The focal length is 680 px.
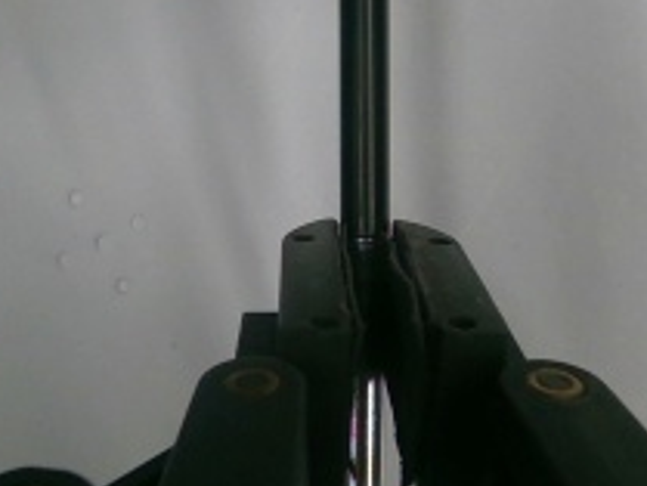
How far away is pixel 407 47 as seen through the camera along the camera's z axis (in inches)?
5.93

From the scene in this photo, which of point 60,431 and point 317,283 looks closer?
point 317,283

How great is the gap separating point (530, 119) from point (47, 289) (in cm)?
11.8

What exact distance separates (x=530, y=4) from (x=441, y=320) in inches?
4.03

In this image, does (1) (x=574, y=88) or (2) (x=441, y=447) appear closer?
(2) (x=441, y=447)

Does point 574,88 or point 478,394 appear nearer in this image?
point 478,394

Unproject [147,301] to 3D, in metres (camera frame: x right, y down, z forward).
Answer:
(-0.041, 0.014, 0.157)

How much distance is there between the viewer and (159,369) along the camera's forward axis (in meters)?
0.159

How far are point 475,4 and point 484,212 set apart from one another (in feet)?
0.151

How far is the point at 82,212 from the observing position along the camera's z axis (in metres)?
0.154

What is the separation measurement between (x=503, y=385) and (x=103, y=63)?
11.5 cm

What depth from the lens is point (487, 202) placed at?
0.156 meters

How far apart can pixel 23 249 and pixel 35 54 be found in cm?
4.4

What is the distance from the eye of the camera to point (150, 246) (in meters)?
0.155

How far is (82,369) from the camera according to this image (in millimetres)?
159

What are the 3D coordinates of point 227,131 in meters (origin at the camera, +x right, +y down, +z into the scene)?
(-0.021, -0.025, 0.151)

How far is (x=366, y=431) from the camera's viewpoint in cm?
9.1

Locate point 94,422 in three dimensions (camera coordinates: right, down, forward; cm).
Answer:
(-5.5, 4.3, 16.0)

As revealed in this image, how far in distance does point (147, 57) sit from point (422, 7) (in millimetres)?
61

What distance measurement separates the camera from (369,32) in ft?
0.275

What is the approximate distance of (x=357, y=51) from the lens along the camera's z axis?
0.084 meters
